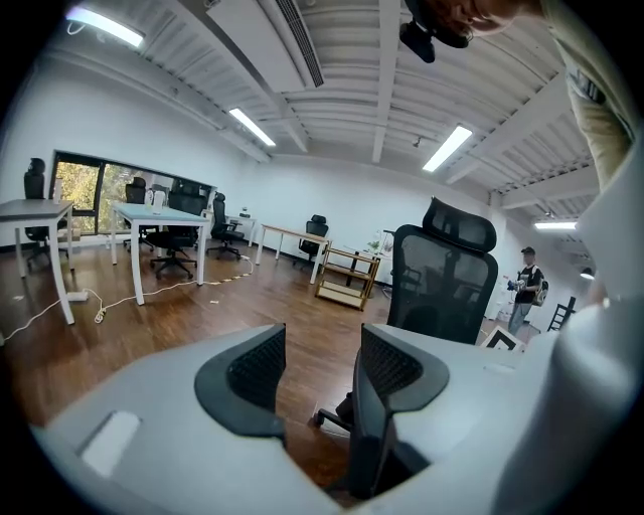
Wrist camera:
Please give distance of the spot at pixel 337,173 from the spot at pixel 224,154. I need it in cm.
290.2 centimetres
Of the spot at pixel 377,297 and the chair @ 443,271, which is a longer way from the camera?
The spot at pixel 377,297
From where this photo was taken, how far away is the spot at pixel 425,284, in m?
0.460 metres
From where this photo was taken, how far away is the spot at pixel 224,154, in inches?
119.8 inches
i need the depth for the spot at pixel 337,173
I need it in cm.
328.2 centimetres
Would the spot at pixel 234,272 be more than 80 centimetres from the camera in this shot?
Yes
